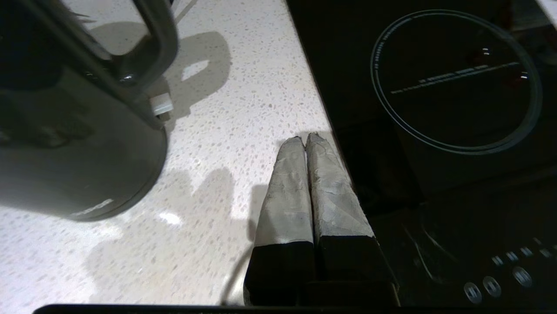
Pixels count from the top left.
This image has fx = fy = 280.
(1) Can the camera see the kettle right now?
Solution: Yes
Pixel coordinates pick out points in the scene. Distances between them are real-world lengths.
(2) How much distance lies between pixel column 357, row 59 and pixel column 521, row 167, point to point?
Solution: 20.2 cm
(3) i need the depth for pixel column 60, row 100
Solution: 15.2 cm
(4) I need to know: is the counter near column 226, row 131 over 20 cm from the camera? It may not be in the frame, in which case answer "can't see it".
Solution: Yes
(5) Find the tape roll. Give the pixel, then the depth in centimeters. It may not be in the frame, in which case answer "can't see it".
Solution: can't see it
